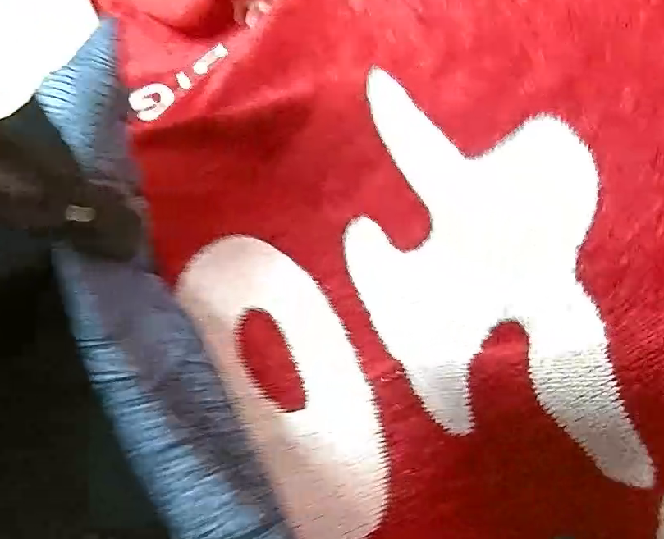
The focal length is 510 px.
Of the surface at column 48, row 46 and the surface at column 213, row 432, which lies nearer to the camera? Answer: The surface at column 213, row 432.
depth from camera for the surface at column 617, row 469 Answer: About 0.105 m.
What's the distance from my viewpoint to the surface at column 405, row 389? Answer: About 0.150 m.
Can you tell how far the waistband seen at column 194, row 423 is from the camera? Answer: About 0.134 m.
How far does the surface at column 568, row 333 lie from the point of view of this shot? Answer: About 0.122 m.
